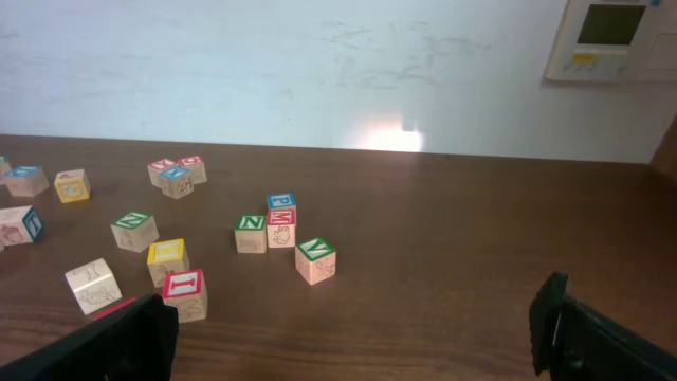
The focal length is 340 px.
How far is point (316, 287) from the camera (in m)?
0.335
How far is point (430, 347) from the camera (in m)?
0.282
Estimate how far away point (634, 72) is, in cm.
54.8
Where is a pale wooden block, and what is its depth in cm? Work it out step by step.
Pixel: (92, 284)
Endpoints: (84, 266), (104, 306)
Apparent size = √((104 - 84)² + (306 - 266)²) = 45 px
Physical size ≈ 3.9 cm
Depth = focal length × physical size / apparent size = 340 × 3.9 / 45 = 29.5 cm
